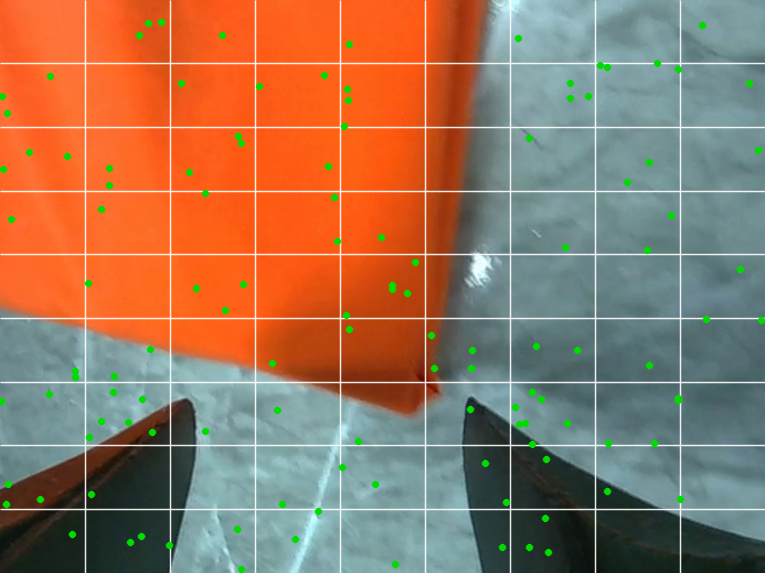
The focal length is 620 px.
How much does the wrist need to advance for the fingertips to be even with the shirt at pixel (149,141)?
6.2 centimetres.
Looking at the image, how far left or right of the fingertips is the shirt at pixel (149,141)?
Left 4.8 centimetres.
